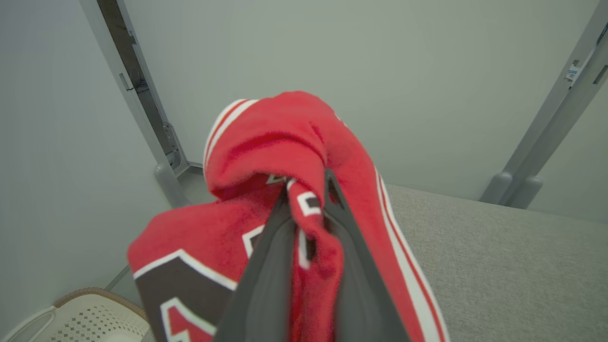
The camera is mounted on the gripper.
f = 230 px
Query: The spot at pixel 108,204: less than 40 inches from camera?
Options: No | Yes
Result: Yes
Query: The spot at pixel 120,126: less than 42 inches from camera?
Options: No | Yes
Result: Yes
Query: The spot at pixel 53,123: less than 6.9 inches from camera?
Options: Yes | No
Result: No
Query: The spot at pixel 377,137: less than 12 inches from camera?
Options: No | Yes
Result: No
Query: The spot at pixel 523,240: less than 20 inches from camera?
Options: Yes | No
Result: Yes
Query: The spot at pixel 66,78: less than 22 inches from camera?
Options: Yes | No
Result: Yes
